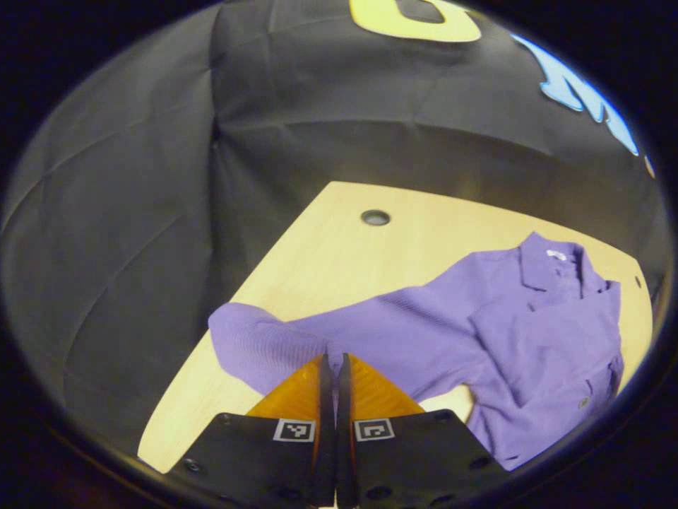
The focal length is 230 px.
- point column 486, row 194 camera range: 44 cm
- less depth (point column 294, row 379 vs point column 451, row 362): point column 294, row 379
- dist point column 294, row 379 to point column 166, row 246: 66 cm
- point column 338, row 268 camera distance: 27 cm
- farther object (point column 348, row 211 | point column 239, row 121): point column 239, row 121
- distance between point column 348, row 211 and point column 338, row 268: 15 cm
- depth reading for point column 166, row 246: 53 cm
